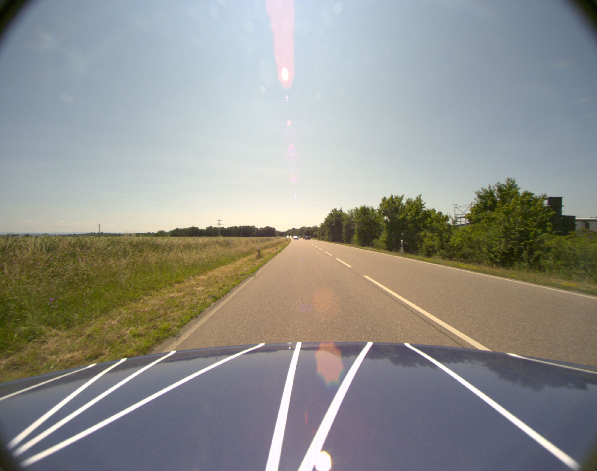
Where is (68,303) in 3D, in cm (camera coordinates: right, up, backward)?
(-530, -151, -480)

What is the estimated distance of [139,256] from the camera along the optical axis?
30.1 ft

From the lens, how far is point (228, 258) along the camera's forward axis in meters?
13.8

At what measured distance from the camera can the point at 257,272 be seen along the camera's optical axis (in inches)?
384

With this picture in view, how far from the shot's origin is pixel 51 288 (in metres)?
5.03

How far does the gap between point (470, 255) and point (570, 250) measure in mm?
3576

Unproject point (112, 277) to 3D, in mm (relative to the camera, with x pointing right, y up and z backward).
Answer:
(-5598, -1198, -6253)

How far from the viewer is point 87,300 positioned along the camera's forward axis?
477 centimetres

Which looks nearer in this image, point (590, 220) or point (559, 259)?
point (559, 259)

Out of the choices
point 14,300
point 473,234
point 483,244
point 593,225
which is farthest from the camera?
point 593,225

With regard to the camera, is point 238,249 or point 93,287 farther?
point 238,249

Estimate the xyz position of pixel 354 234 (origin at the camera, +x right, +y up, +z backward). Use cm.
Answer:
(948, 61, -3657)

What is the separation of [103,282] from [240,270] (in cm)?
532

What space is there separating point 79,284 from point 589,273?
1537 centimetres

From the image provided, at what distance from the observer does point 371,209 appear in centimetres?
3080

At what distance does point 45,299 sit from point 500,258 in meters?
15.2

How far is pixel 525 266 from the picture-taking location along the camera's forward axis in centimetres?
852

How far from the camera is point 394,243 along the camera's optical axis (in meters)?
19.2

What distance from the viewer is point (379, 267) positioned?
33.4ft

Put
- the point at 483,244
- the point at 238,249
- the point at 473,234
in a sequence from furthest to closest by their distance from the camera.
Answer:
1. the point at 238,249
2. the point at 473,234
3. the point at 483,244

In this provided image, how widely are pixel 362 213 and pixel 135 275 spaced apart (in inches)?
1030

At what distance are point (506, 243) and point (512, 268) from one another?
1.11 meters

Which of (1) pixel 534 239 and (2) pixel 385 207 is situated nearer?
(1) pixel 534 239
